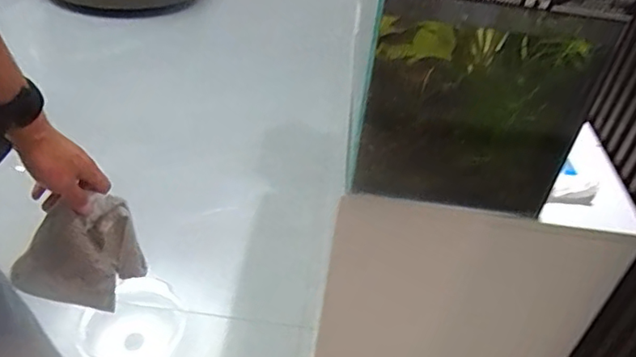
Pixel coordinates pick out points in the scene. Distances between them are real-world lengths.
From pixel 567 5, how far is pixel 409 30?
369mm

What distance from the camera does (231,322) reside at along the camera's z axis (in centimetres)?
156.2

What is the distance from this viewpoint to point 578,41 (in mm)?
681

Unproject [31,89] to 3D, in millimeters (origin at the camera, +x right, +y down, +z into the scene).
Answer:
(-312, -97, 611)

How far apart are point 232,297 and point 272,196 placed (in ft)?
1.465

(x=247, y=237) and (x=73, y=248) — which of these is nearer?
(x=73, y=248)

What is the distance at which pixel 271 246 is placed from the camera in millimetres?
1804

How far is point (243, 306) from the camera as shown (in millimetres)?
1605

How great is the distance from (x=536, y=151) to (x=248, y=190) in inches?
51.62

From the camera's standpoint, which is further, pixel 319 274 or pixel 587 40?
pixel 319 274

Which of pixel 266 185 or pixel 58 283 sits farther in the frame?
pixel 266 185

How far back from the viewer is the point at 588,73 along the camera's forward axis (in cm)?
70.9

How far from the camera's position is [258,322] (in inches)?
60.99

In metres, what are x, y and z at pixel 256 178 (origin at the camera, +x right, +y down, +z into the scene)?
(-0.225, 0.000, 2.039)

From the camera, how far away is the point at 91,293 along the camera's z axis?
74.6 cm

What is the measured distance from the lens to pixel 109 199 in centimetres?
73.4

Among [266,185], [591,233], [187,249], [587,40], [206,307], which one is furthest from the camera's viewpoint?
[266,185]

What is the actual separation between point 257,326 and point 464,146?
3.017ft

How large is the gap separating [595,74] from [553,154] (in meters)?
0.132

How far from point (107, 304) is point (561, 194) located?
0.716m

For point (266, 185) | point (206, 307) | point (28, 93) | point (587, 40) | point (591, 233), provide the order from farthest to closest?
point (266, 185) > point (206, 307) > point (591, 233) > point (587, 40) > point (28, 93)

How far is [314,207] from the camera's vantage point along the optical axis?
192.5 cm

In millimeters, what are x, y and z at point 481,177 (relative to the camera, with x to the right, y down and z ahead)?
(253, -1, 848)
